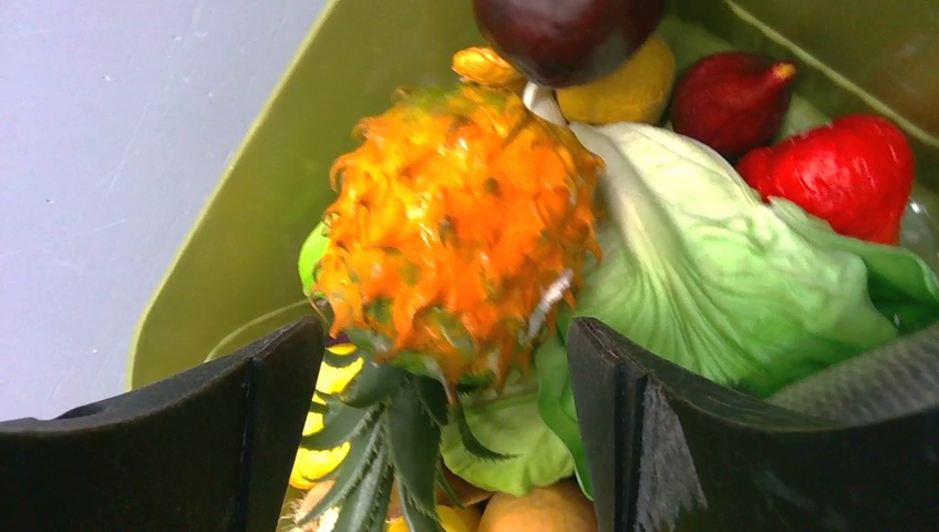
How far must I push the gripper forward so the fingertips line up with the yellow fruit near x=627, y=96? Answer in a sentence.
The forward distance from the fingertips along the tool axis to the yellow fruit near x=627, y=96 is 12.1 cm.
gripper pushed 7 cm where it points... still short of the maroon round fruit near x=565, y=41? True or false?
true
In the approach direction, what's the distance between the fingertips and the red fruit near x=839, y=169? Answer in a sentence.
Moving straight along its axis, the tool tip reaches the level of the red fruit near x=839, y=169 after 5.7 cm.
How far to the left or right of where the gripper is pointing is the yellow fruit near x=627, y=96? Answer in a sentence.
Seen from the wrist camera, the yellow fruit near x=627, y=96 is offset from the fingertips by 8.3 cm to the right.
